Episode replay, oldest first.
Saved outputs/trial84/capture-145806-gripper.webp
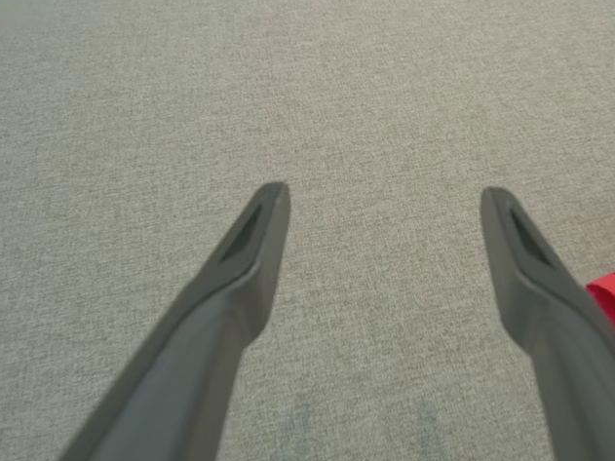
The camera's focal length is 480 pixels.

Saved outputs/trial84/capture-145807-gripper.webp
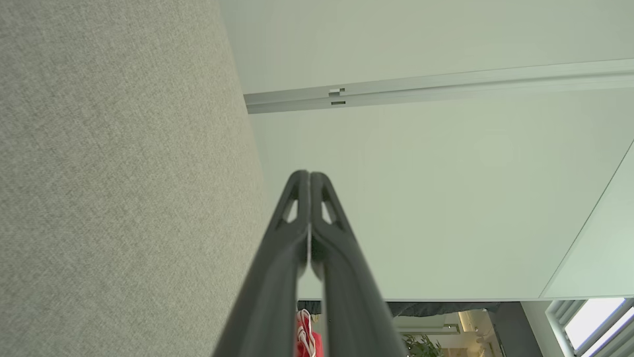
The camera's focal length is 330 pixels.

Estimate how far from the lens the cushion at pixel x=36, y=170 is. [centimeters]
~13.0 centimeters
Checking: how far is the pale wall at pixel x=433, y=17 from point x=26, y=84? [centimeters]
~68.1 centimeters
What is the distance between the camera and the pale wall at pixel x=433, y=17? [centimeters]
~63.5 centimeters
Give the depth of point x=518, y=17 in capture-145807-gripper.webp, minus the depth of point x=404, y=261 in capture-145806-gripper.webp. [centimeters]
42.2 centimeters
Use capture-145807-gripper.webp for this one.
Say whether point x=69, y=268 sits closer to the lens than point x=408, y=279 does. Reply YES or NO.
YES
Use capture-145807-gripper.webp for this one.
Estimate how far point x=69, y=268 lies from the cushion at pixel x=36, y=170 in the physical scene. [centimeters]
~5.0 centimeters
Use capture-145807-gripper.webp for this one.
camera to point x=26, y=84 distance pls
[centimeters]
~12.5 centimeters
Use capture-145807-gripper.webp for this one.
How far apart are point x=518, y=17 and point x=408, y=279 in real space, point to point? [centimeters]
~90.4 centimeters
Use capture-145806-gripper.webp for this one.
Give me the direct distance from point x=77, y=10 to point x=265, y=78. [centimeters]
~16.8 centimeters
